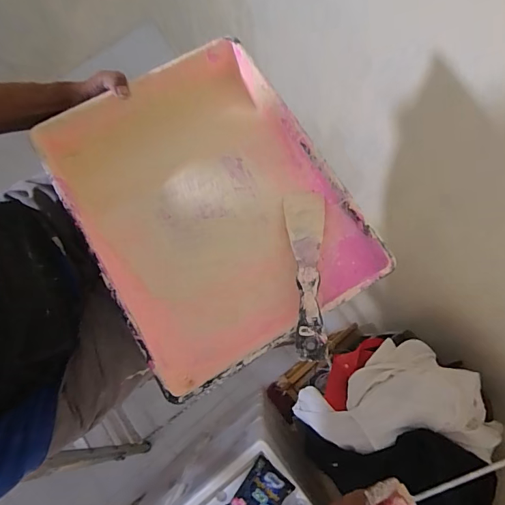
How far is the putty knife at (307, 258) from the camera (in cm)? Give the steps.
Edge pixels: (303, 192), (308, 360)
Physical span across the line of sight ≈ 18.0 cm
Apparent span = √((308 − 303)² + (360 − 192)²) = 168 px
Focal length ≈ 390 px
Depth = focal length × physical span ÷ apparent span = 390 × 18.0 ÷ 168 = 41.8 cm
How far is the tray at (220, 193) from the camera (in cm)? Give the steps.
Edge pixels: (146, 73), (289, 338)
Physical span across the line of sight ≈ 36.4 cm
Apparent span = √((289 − 146)² + (338 − 73)²) = 301 px
Depth = focal length × physical span ÷ apparent span = 390 × 36.4 ÷ 301 = 47.2 cm
